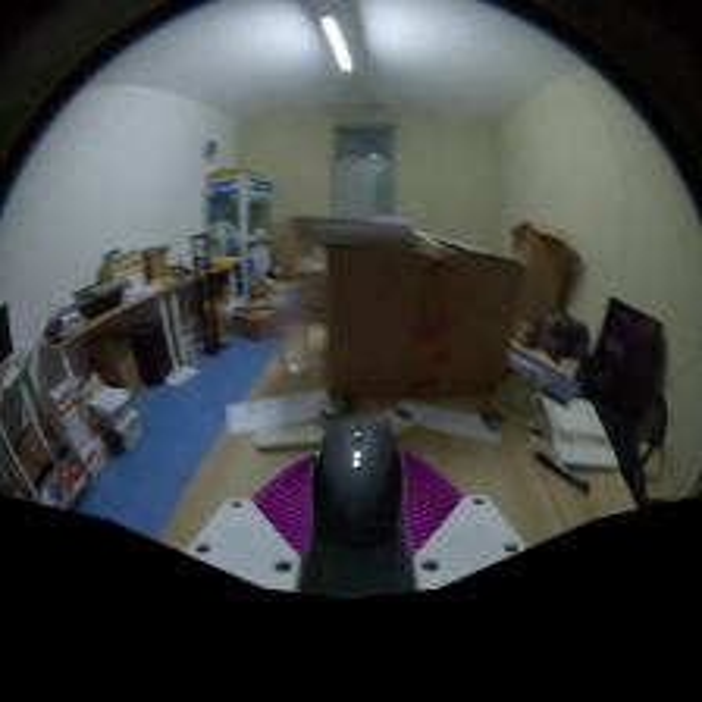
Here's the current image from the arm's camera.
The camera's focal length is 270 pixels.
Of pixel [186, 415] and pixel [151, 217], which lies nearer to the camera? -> pixel [186, 415]
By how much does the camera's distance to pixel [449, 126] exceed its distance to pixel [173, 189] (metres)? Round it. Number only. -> 0.5
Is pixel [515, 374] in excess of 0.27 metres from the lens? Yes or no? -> yes
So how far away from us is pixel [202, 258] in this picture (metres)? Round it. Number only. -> 2.3
